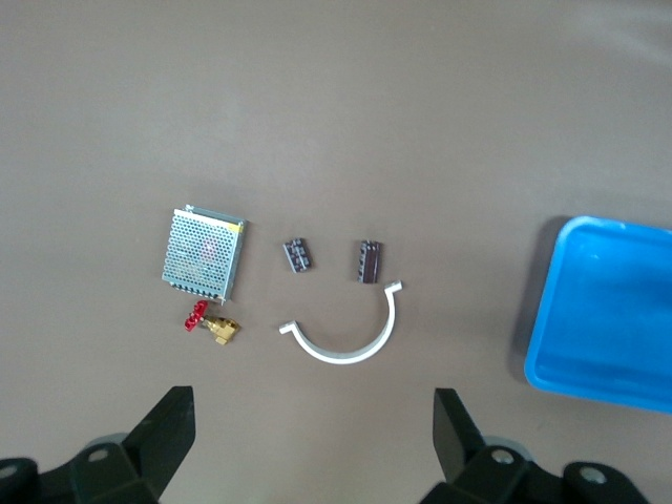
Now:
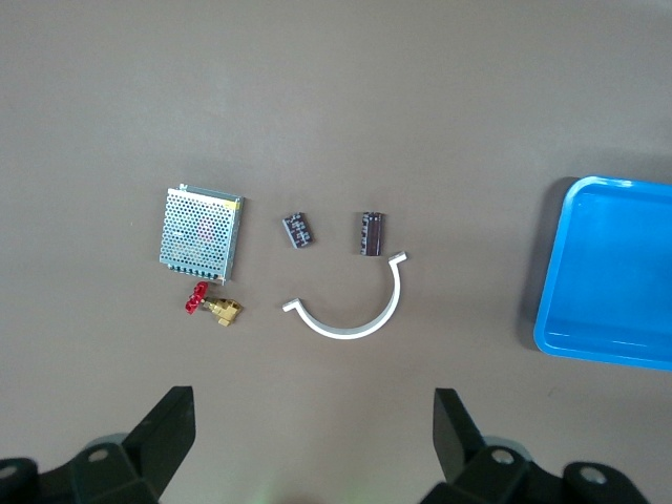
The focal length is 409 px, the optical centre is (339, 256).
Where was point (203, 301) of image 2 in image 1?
[202, 319]
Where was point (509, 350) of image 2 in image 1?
[500, 382]
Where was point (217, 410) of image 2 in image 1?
[210, 426]
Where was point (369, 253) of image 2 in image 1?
[365, 281]
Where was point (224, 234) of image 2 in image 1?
[226, 256]
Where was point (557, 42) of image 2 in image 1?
[555, 87]
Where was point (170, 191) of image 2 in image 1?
[176, 212]
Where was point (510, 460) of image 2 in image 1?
on the gripper
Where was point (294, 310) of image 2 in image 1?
[290, 332]
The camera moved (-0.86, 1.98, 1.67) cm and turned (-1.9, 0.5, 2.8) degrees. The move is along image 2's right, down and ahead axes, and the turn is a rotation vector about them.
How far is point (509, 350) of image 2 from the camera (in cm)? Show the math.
Match in image 1: (500, 382)
Lens distortion: small
Corrected for the turn = (500, 382) rotated by (1.9, -0.5, -2.8) degrees = (500, 359)
Shift in x = 500 - 509 = -9 px, too small to triangulate
Depth by eye ≈ 63.3 cm
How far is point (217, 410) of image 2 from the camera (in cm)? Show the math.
Match in image 1: (210, 426)
Lens distortion: small
Corrected for the turn = (210, 426) rotated by (1.9, -0.5, -2.8) degrees = (216, 417)
Shift in y = 417 - 410 = 7 px, too small to triangulate
Depth by eye ≈ 67.1 cm
